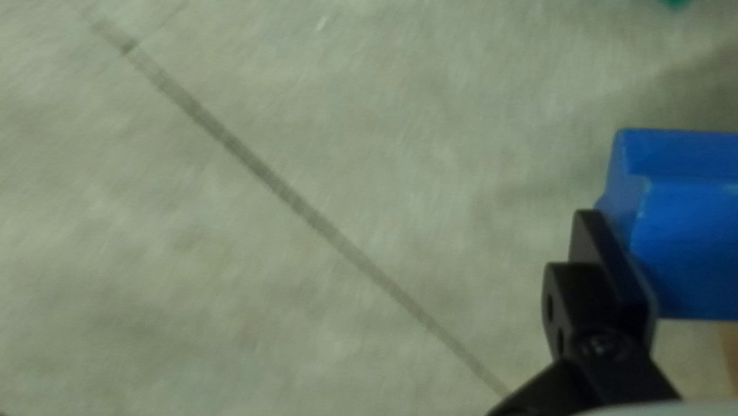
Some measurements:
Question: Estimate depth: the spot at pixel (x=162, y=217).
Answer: Approximately 11.4in.

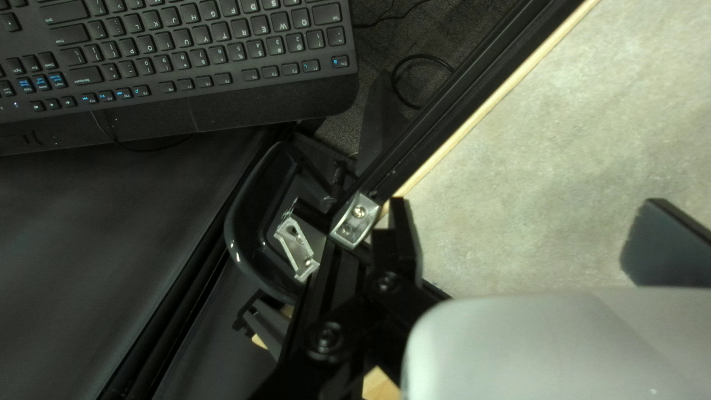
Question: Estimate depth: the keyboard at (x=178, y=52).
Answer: Approximately 14.9in.

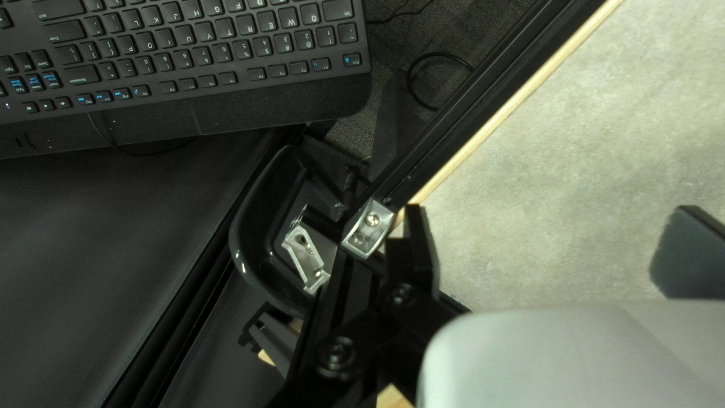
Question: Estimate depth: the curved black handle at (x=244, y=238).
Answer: Approximately 10.8in.

